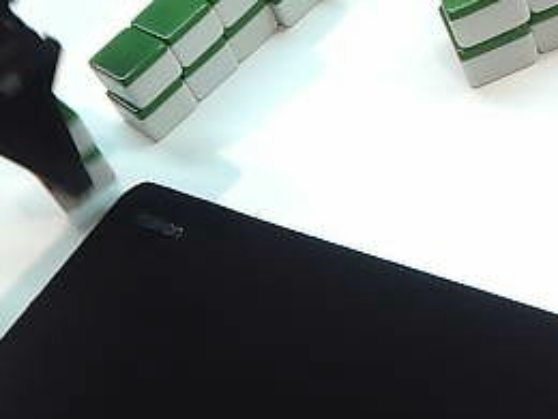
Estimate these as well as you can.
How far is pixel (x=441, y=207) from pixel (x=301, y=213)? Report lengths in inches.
approximately 2.7in
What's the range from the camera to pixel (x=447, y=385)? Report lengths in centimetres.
approximately 36.0cm
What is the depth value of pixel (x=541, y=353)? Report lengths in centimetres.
approximately 35.4cm
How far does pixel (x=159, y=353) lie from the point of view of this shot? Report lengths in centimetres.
approximately 43.0cm
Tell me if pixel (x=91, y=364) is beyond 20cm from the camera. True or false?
true
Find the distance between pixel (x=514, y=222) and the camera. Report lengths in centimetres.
approximately 40.3cm
